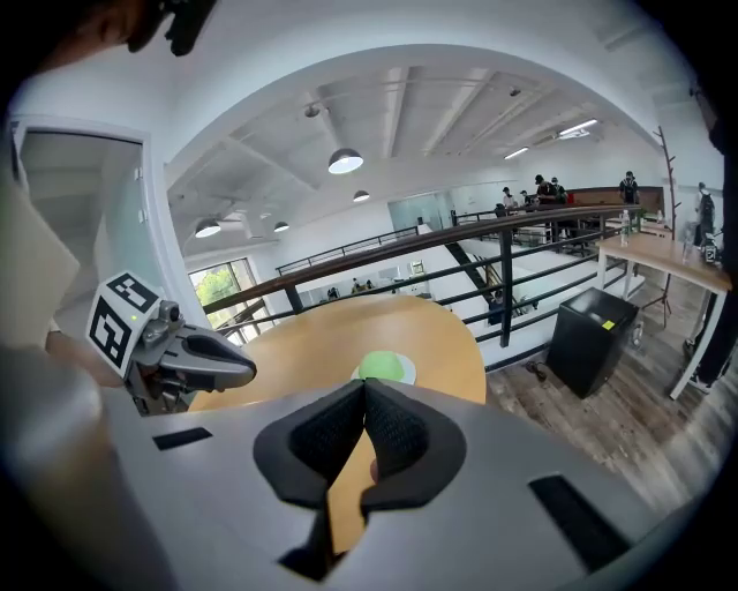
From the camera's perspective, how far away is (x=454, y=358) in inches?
14.49

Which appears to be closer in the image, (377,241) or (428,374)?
(428,374)

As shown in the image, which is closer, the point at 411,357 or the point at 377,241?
the point at 411,357

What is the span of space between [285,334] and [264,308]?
6516 millimetres

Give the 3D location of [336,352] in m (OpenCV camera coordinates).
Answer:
(-0.101, 0.201, 0.530)

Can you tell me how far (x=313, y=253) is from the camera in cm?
658.6

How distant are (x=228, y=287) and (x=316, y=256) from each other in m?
3.410

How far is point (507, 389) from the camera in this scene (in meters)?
0.831

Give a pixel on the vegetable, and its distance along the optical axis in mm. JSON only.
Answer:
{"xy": [377, 365], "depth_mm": 352}

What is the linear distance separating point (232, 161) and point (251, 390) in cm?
431.0

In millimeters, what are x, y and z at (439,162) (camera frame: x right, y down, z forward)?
(2636, -4673, 5253)

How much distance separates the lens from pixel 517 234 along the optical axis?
144.83 inches

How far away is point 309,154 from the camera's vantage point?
3.609 metres

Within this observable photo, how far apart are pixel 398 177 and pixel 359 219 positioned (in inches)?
83.37

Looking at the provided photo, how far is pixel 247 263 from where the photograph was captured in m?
5.809

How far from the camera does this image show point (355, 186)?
566.2 cm

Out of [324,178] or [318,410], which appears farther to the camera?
[324,178]

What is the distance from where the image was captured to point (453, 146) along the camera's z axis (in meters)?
4.584
